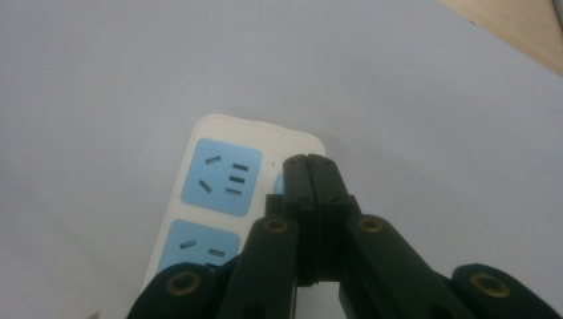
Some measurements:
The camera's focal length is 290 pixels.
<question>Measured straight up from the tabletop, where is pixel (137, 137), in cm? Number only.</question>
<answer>0.0</answer>
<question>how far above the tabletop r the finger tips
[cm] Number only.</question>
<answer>6.3</answer>
